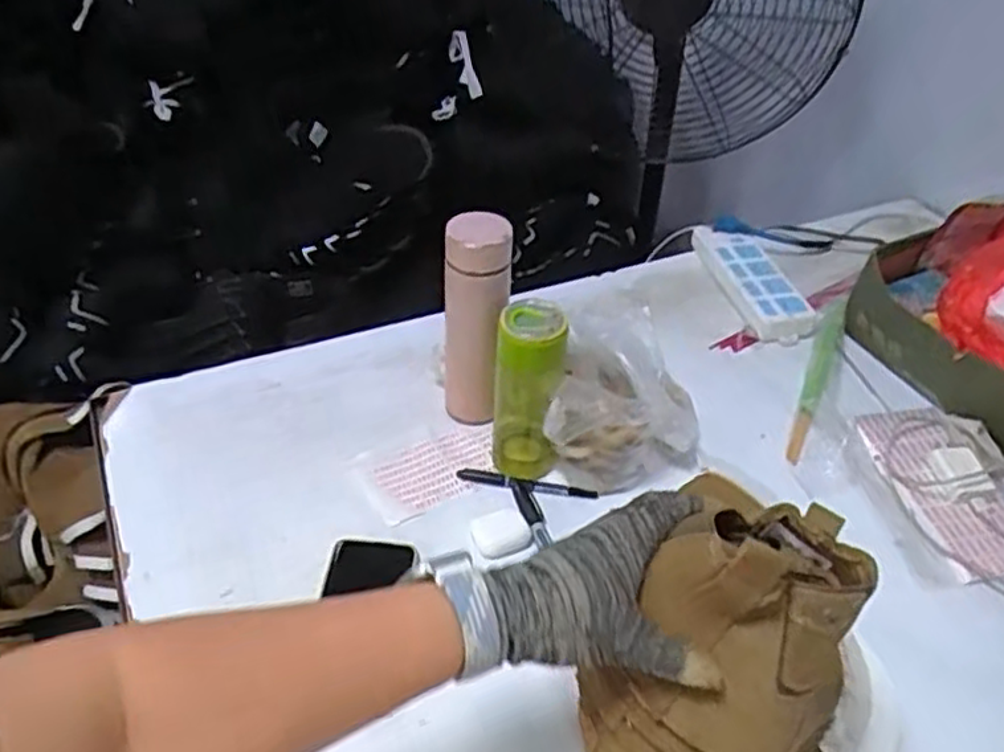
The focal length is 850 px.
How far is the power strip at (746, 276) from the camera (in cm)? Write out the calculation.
Edge pixels: (703, 226), (797, 339)
True span ≈ 19.7 cm
Span in the image = √((797 − 703)² + (339 − 226)²) = 147 px
Distance = focal length × true span / span in the image = 850 × 19.7 / 147 = 113.9 cm
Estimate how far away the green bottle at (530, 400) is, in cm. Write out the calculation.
Edge pixels: (536, 299), (517, 478)
True span ≈ 17.5 cm
Span in the image = √((536 − 517)² + (478 − 299)²) = 180 px
Distance = focal length × true span / span in the image = 850 × 17.5 / 180 = 82.6 cm
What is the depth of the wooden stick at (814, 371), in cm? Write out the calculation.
Edge pixels: (840, 297), (794, 465)
True span ≈ 20.7 cm
Span in the image = √((840 − 794)² + (465 − 297)²) = 174 px
Distance = focal length × true span / span in the image = 850 × 20.7 / 174 = 101.1 cm
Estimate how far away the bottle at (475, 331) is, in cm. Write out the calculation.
Edge pixels: (479, 211), (472, 425)
True span ≈ 21.9 cm
Span in the image = √((479 − 472)² + (425 − 211)²) = 214 px
Distance = focal length × true span / span in the image = 850 × 21.9 / 214 = 87.0 cm
